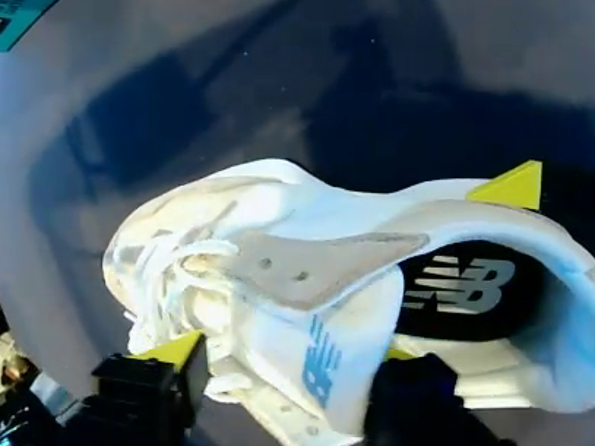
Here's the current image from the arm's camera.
camera to the spot at pixel 69,85 longer than camera to the spot at pixel 461,205? Answer yes or no.
Yes.

I'm wondering how far the spot at pixel 480,356 is from the spot at pixel 503,231. (in mm) Digits only.
73

From where this photo was taken, how far away is the spot at pixel 487,386 in mm? Digits only.
99

Which is further into the scene, the spot at pixel 503,231 or the spot at pixel 76,160?
spot at pixel 76,160

is the spot at pixel 480,356 further away than 200 millimetres from cam
Answer yes or no.
No.

Estimate the distance that separates the spot at pixel 487,386 and the spot at pixel 69,85. (in mm) Digits only.
414

Under 100 millimetres from the camera, the spot at pixel 168,136? Answer yes or no.
No.

